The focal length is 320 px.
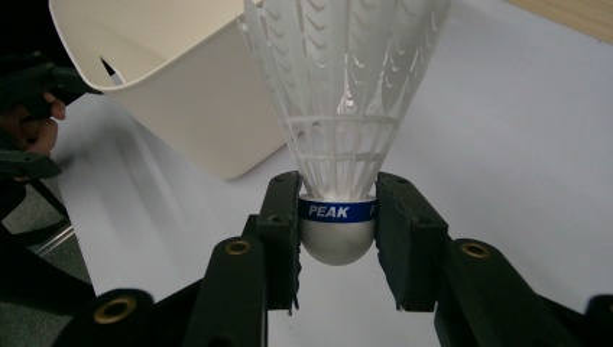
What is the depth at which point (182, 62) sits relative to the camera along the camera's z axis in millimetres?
182

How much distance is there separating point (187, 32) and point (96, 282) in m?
0.275

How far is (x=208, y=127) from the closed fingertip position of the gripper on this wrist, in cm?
14.8

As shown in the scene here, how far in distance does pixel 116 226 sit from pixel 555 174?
1.311ft

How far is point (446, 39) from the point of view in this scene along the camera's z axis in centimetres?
31.9

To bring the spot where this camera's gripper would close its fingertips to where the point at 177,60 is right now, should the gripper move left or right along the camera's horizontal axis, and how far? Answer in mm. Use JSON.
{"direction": "left", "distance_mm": 83}

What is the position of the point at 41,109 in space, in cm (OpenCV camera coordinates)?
(-26.3, -6.4, 31.0)

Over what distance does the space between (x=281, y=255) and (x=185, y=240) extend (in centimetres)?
25.4

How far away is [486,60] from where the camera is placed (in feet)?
0.972

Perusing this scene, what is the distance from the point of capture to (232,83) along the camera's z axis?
0.213m

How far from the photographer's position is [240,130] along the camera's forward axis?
0.252 metres

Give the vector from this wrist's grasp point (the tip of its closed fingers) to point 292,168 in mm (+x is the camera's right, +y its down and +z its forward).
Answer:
(-21, -11, 186)

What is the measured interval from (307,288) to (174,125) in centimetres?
15.7

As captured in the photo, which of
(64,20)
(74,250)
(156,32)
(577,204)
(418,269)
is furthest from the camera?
(74,250)

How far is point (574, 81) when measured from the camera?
264mm

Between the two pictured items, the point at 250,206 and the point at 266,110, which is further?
the point at 250,206

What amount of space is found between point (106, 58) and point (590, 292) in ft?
1.332

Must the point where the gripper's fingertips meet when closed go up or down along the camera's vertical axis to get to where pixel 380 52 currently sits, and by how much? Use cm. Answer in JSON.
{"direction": "up", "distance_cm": 3.1}

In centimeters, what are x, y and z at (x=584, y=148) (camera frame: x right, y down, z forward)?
(21.4, -1.9, 23.9)

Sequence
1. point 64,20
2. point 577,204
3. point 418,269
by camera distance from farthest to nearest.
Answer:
1. point 64,20
2. point 577,204
3. point 418,269

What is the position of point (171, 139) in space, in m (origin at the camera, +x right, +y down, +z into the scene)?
(-0.098, -0.024, 0.228)

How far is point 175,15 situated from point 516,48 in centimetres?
34.1

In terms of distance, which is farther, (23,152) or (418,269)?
(23,152)

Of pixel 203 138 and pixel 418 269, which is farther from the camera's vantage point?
pixel 203 138

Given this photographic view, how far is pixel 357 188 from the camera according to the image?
7.9 centimetres

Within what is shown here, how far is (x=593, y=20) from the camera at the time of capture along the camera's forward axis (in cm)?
28.6

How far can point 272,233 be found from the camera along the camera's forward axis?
2.74 inches
